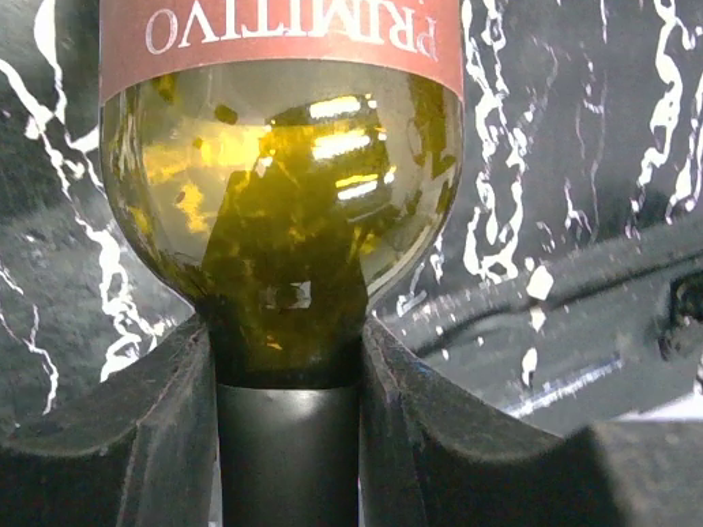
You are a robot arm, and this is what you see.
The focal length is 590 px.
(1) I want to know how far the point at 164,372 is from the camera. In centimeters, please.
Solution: 9.4 centimeters
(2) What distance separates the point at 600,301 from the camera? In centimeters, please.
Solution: 42.9 centimeters
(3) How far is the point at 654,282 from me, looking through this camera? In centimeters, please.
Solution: 44.9 centimeters
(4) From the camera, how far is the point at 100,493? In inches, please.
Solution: 2.0 inches
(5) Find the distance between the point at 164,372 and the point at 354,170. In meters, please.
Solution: 0.045 meters
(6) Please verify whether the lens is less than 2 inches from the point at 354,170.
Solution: no
